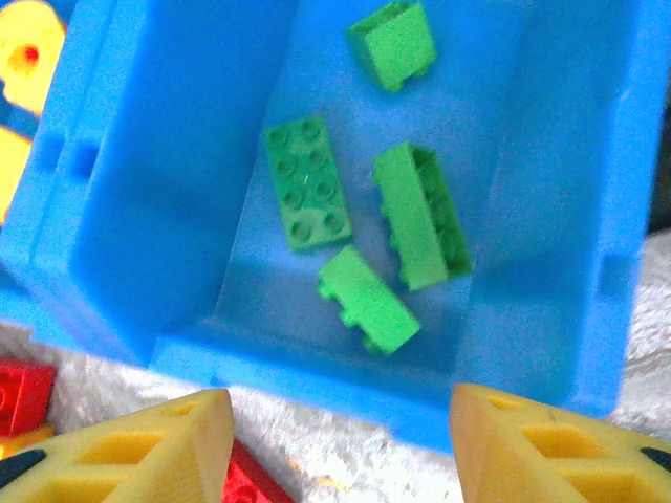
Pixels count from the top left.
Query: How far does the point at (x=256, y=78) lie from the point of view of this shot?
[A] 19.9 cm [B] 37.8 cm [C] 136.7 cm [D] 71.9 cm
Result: A
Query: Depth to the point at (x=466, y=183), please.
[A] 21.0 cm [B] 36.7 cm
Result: A
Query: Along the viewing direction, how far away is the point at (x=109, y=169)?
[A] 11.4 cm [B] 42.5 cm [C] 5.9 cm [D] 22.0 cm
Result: A
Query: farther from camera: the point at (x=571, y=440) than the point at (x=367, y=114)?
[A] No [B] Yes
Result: A
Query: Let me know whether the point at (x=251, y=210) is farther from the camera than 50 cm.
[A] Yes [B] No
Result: B
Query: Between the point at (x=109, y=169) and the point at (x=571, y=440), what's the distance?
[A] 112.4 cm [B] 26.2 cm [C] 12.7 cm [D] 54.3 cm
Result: C
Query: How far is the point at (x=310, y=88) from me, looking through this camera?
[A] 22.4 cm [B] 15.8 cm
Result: A
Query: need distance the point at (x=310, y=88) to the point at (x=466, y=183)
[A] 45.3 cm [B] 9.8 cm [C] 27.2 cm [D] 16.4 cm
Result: B
